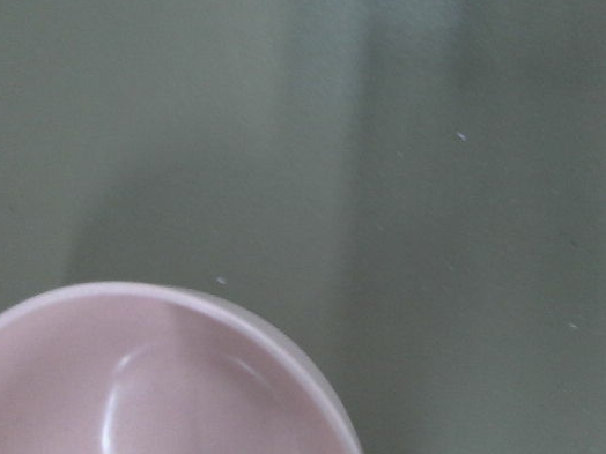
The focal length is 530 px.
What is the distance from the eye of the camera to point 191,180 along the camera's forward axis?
0.802ft

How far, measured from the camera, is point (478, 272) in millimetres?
227

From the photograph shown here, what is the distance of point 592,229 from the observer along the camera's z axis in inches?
8.77

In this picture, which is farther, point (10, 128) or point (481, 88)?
point (10, 128)

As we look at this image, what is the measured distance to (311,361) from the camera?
23.4 centimetres

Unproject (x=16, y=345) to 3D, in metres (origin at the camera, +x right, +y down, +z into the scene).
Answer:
(-0.097, 0.040, 0.185)

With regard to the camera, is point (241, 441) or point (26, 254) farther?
point (26, 254)

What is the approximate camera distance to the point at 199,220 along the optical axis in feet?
0.80

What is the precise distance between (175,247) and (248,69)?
8.7 cm

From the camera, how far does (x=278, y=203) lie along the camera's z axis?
0.785 feet

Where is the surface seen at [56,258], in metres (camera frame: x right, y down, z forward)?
(-0.113, 0.014, 0.250)

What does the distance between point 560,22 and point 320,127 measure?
0.11 meters

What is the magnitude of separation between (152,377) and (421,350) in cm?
11.1

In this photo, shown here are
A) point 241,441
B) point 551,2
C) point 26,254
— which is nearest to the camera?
point 241,441

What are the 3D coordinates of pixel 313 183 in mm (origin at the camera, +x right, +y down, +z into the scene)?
(5, -20, 238)

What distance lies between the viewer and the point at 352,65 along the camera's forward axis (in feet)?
0.78

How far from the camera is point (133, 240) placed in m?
0.25

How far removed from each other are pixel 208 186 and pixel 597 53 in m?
0.18

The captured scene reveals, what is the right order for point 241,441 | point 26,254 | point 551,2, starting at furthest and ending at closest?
1. point 26,254
2. point 551,2
3. point 241,441

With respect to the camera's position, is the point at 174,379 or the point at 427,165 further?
the point at 427,165

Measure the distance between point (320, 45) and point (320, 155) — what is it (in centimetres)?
5.0

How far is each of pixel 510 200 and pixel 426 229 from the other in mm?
38

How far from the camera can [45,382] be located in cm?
19.6
